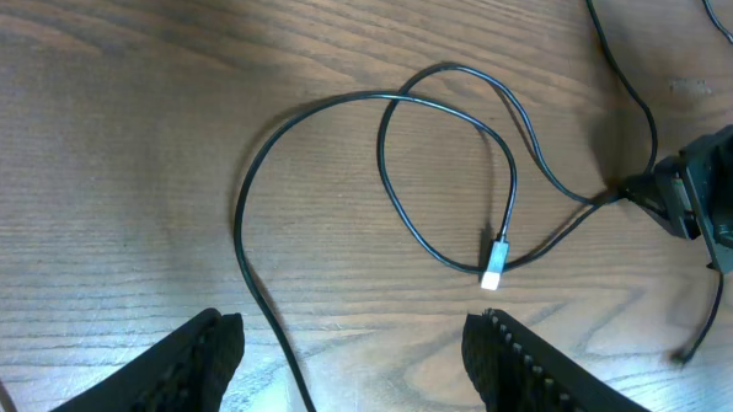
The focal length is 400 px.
Q: Measure the gap from the fingertips to the plug. Report lengths in cm. Round it.
A: approx 26 centimetres
